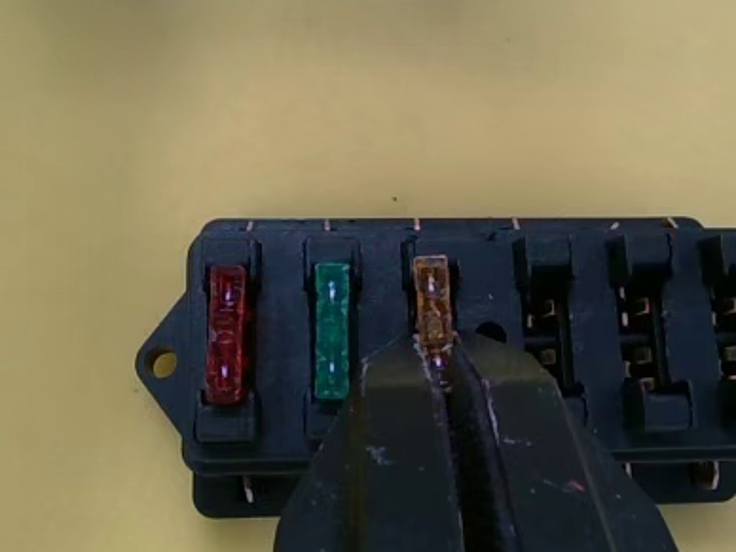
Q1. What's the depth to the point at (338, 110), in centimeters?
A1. Looks like 15.3 cm.

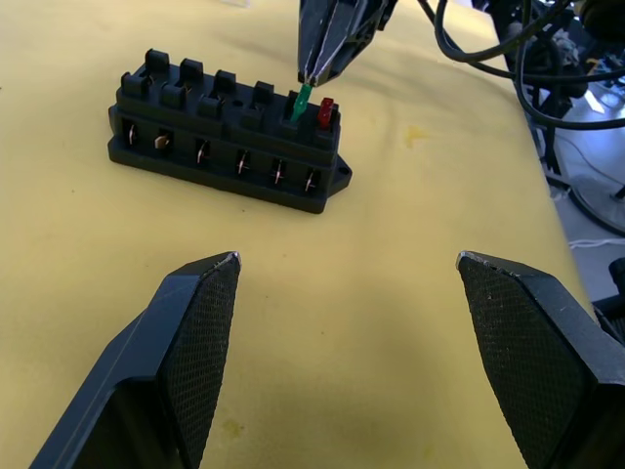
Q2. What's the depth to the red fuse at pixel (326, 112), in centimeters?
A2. Looks like 16.5 cm.

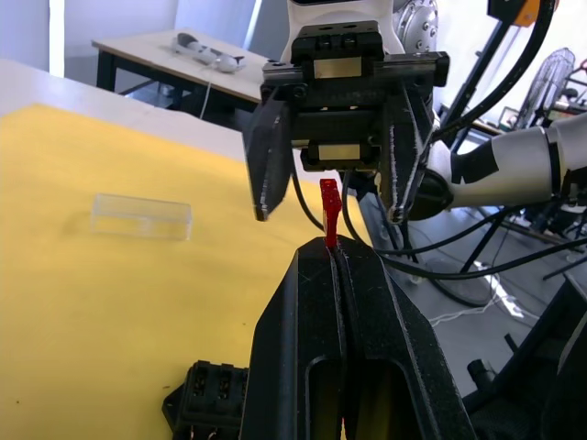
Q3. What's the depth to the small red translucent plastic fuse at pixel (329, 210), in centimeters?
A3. Looks like 9.5 cm.

